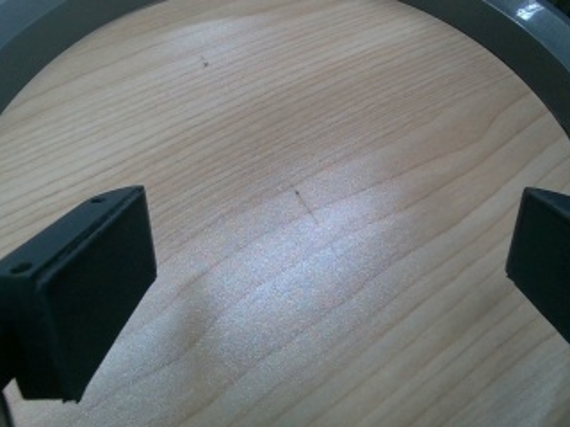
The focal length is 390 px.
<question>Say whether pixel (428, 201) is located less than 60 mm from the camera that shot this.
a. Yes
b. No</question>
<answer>b</answer>
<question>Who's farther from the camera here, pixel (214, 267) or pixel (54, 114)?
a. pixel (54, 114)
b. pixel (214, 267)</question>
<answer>a</answer>
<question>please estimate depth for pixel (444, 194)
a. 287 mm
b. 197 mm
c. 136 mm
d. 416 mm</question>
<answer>c</answer>
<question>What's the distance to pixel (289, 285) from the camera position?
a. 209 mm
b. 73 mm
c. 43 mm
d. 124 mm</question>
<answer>d</answer>
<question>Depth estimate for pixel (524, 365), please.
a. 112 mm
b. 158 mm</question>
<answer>a</answer>
